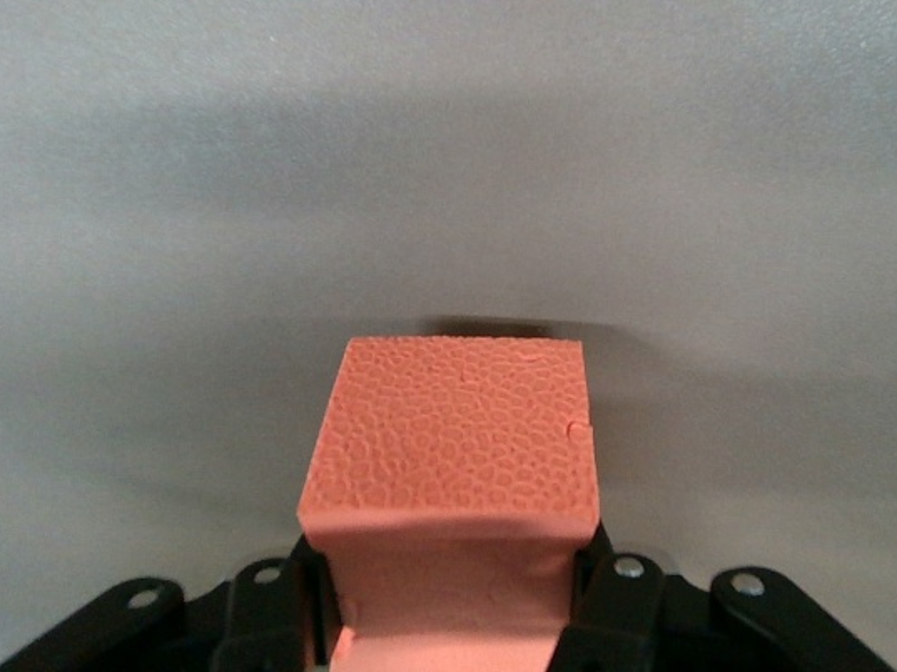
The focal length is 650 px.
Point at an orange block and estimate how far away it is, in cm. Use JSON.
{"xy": [450, 504], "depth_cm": 12.5}
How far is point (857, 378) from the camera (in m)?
0.176
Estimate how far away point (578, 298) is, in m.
0.181
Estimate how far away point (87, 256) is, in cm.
20.2
